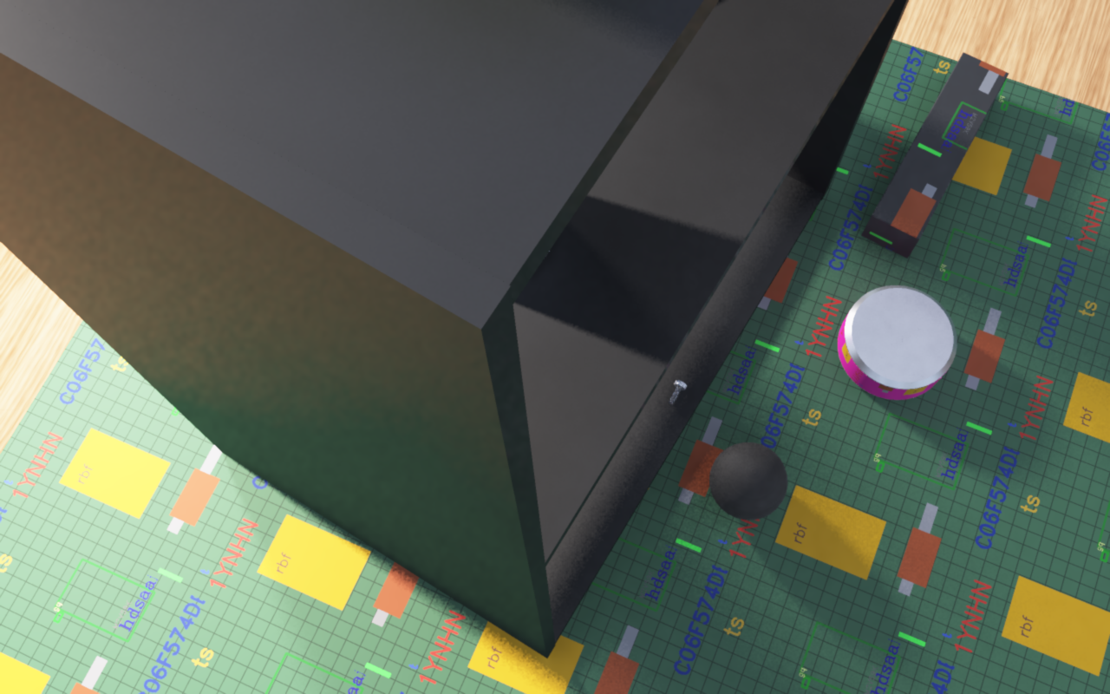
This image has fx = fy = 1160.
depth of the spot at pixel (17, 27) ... 26 centimeters
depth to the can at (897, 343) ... 88 centimeters
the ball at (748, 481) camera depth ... 82 centimeters
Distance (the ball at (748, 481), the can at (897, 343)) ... 17 centimeters
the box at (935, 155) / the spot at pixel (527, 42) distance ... 75 centimeters
